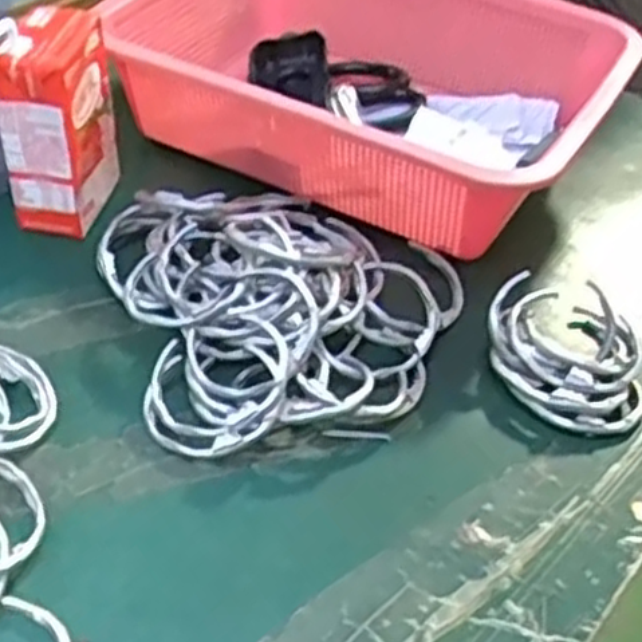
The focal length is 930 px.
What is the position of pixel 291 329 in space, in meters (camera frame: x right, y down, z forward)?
(-0.014, 0.004, 0.449)

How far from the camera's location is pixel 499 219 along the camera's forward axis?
0.50 metres

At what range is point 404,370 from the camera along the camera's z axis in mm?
460

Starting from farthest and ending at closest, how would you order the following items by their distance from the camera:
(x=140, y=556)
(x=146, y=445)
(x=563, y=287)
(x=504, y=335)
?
(x=563, y=287), (x=504, y=335), (x=146, y=445), (x=140, y=556)

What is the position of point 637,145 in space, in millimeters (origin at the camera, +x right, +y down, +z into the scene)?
(216, -120, 655)

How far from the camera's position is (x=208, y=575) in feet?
1.25

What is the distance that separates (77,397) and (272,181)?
0.19 metres

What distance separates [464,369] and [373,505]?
0.10 metres

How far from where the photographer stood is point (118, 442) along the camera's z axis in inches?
16.81

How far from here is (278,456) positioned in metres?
0.43

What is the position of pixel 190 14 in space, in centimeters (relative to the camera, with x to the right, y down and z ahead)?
(-8.9, -20.9, 64.1)

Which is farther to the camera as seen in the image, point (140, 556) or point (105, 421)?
point (105, 421)

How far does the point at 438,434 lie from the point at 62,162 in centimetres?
24.5

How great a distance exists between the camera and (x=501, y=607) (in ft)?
1.25

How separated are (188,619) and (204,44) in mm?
431

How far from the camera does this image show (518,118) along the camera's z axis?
0.60 meters

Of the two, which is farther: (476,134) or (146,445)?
(476,134)

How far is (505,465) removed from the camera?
437 millimetres

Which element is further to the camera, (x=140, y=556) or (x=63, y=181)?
(x=63, y=181)

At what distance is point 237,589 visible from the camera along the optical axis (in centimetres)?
37.8

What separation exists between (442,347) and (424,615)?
155 mm

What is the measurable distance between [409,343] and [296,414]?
0.250ft

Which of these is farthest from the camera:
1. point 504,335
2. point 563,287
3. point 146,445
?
point 563,287
